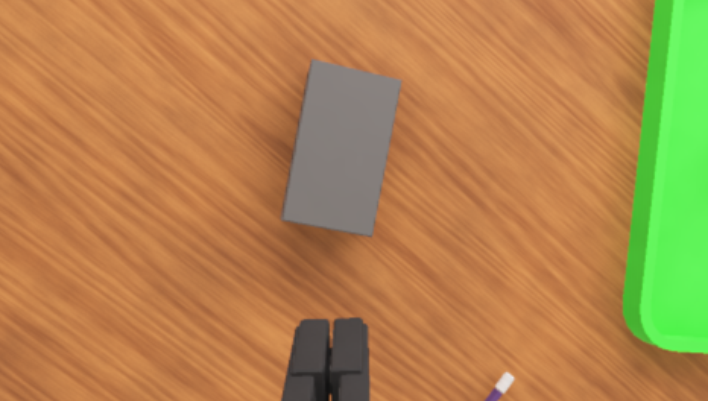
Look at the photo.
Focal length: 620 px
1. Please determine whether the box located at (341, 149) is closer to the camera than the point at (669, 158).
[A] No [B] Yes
B
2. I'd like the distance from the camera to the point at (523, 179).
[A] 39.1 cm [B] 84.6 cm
A
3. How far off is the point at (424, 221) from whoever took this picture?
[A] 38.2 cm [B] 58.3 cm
A
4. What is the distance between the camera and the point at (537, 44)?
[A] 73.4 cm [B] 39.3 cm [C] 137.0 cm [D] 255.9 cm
B
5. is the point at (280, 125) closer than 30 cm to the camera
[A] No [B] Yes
A
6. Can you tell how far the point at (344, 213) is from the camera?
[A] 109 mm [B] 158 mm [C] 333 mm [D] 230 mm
C
